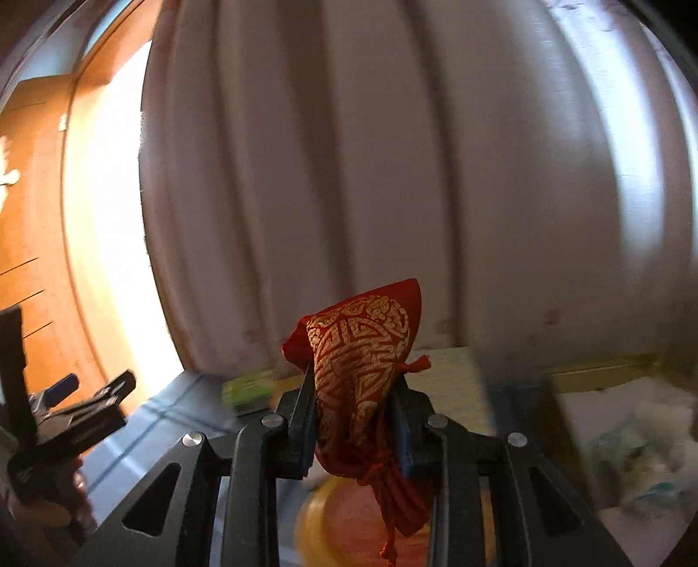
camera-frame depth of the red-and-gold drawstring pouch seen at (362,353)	103 mm
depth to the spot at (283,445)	71 mm
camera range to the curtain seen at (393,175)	230 mm
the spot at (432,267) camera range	263 mm
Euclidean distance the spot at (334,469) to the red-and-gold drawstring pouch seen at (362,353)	48 mm
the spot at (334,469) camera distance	90 mm
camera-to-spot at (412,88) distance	190 mm
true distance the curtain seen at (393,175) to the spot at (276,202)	115 mm
